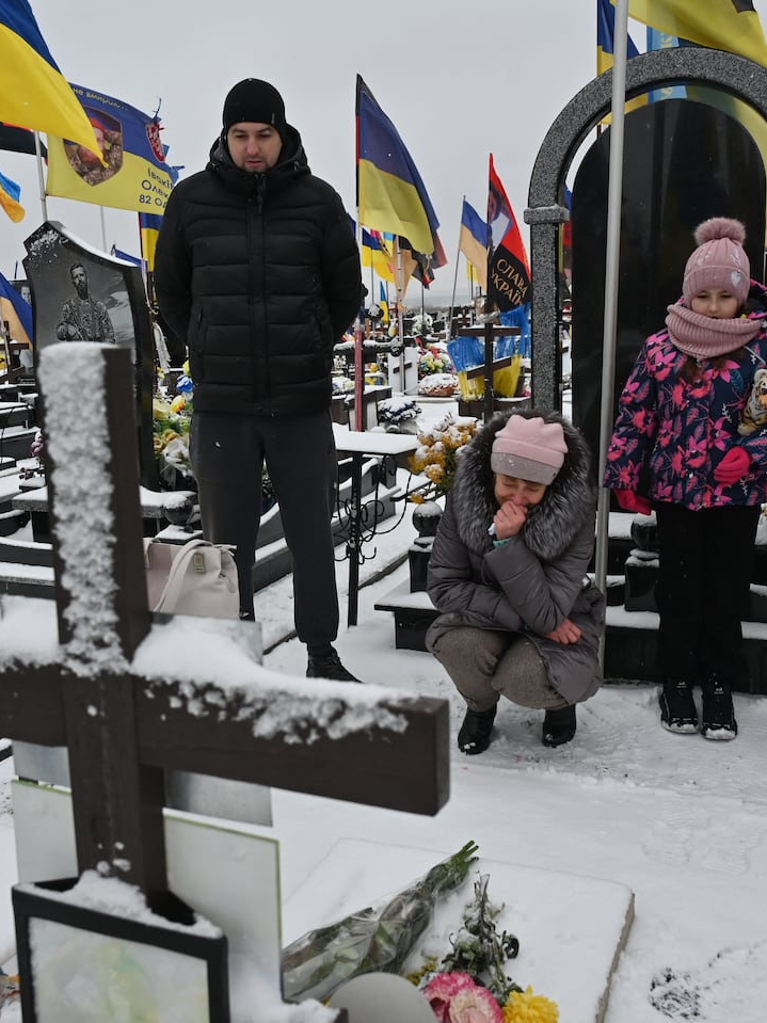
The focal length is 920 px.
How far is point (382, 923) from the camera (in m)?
1.73
